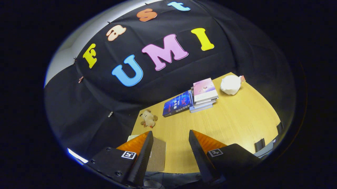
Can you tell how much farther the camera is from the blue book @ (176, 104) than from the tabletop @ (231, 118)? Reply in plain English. Looks like 29.6 cm.
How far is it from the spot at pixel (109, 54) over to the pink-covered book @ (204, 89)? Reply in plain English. About 106.2 cm.
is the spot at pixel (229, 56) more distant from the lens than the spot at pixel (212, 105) Yes.
